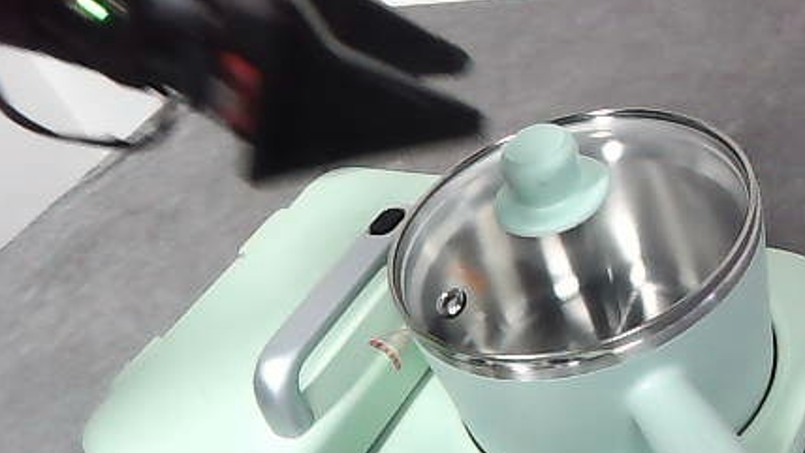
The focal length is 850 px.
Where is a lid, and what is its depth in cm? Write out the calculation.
Position in the image: (593, 232)
Edges: (404, 315), (751, 169)
Size in pixels = sqrt((751 - 404)^2 + (315 - 169)^2) = 376 px
Real size ≈ 15.2 cm
Distance = focal length * real size / size in pixels = 850 * 15.2 / 376 = 34.4 cm
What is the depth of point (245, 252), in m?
0.543
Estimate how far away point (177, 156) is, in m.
0.881
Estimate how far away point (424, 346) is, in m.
0.357
